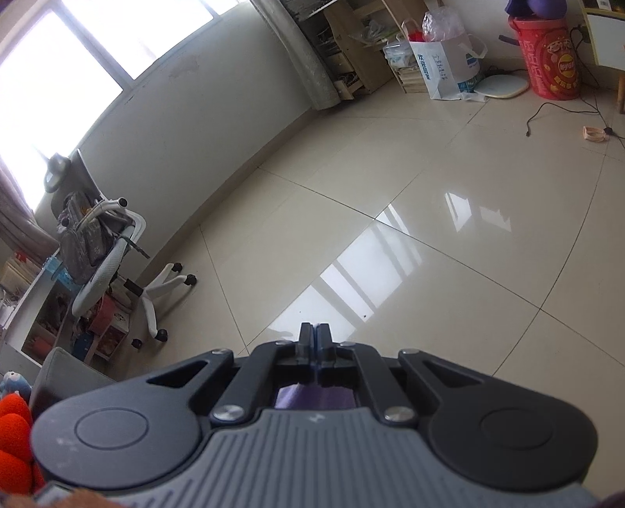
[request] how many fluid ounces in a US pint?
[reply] 16 US fl oz
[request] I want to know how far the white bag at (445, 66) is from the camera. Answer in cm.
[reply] About 95.7 cm.
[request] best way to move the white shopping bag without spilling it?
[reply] Lift it slowly by both handles and keep it upright so the things inside don't tip out.
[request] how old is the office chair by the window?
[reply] Can't tell its age from a photo.
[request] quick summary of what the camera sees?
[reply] A dark grey gripper over a shiny cream tiled floor in a room with a bright window, a wheeled office chair, a red bucket and some bags by a wooden shelf.
